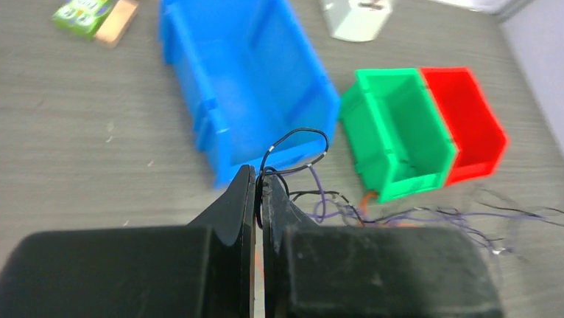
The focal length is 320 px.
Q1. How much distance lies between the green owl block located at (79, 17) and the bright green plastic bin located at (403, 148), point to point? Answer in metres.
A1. 0.506 metres

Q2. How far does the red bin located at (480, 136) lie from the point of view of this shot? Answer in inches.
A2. 20.5 inches

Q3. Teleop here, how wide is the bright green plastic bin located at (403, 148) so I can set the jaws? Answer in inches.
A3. 5.2 inches

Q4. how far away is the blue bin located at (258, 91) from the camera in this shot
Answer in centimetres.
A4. 46.8 centimetres

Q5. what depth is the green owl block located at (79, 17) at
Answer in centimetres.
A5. 40.7 centimetres

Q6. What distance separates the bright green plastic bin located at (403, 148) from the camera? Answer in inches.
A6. 20.2 inches

